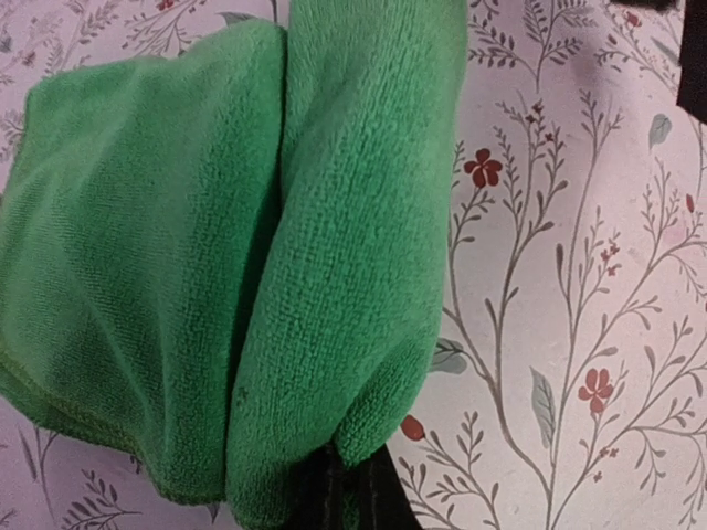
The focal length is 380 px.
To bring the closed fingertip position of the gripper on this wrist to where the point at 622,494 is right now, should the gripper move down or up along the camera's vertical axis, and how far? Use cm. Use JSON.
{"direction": "down", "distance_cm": 3.7}

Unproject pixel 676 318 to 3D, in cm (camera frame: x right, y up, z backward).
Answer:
(12.7, -2.3, -10.8)

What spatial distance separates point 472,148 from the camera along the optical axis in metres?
0.12

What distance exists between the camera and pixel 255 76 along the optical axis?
0.09 m

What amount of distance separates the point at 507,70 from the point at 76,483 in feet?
0.82

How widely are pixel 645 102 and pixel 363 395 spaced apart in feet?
0.56

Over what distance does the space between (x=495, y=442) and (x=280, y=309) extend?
85mm

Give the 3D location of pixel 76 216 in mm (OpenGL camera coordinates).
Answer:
(-97, 15, -109)

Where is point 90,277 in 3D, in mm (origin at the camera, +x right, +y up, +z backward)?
(-87, -6, -106)

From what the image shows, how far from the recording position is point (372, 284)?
76mm

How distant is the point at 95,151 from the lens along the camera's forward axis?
11.4 centimetres

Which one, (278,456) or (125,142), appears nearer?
(278,456)

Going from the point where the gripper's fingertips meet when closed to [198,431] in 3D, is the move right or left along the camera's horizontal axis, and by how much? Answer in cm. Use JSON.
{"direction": "left", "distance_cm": 3.9}

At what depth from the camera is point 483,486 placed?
0.10m

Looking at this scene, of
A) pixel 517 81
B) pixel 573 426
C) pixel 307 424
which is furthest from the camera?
pixel 517 81

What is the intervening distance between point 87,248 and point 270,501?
0.10 m

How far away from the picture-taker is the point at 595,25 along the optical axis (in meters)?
0.13

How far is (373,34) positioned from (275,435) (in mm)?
94

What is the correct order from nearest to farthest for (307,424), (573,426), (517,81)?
(307,424), (573,426), (517,81)

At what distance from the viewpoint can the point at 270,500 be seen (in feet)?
0.25

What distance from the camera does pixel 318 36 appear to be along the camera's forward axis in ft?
0.30

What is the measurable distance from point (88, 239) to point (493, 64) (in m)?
0.17

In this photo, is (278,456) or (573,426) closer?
(278,456)

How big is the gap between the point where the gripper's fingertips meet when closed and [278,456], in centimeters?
2.6

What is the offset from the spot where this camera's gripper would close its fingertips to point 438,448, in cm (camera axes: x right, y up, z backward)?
(2.8, -0.9, -1.4)

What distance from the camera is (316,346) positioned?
0.07m

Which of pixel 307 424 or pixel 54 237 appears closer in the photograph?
pixel 307 424
